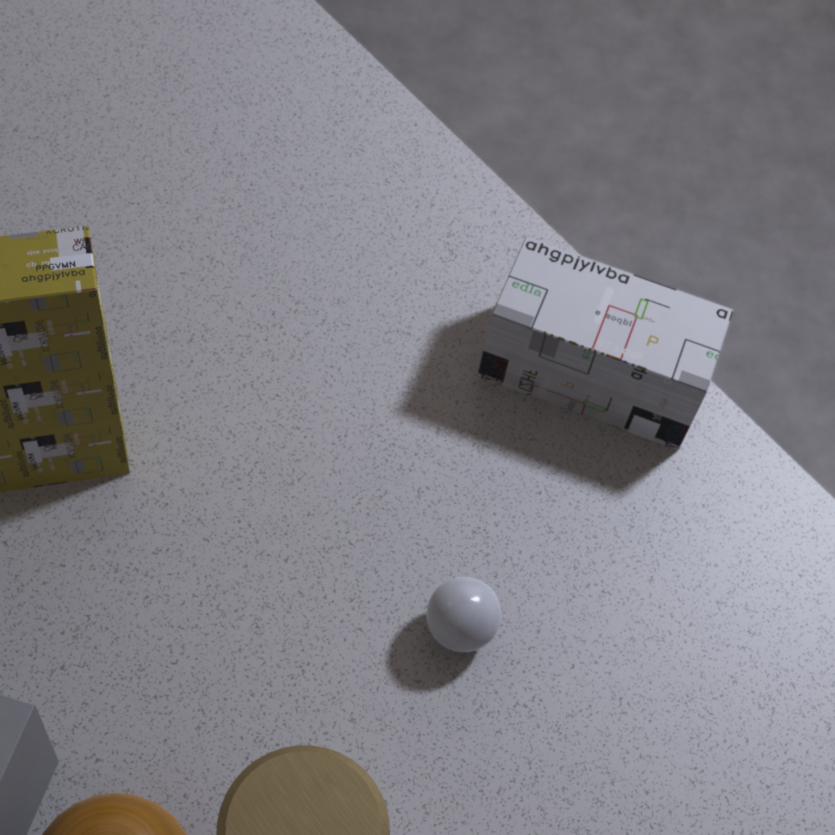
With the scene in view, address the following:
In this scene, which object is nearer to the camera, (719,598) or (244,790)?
(244,790)

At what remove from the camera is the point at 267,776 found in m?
0.62

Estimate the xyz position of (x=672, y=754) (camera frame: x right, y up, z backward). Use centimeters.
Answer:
(13.4, -17.7, -75.6)

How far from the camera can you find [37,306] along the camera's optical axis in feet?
2.17

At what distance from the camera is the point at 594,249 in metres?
2.10

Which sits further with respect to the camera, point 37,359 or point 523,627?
point 523,627

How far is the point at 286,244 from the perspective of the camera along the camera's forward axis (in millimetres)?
905

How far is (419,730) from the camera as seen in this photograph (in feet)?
2.46

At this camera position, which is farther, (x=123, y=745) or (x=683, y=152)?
(x=683, y=152)

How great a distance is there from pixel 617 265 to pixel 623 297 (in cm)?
128.2

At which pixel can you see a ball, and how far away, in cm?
(463, 614), 74.5 cm

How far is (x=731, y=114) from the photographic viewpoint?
7.401 feet

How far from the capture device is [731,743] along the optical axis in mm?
762

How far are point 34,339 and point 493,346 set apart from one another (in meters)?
0.27

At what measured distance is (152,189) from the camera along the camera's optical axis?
3.011 ft

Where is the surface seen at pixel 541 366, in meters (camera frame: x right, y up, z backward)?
(0.072, 0.030, -0.832)

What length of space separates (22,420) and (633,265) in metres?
1.46

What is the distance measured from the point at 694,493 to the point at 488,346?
0.15 metres
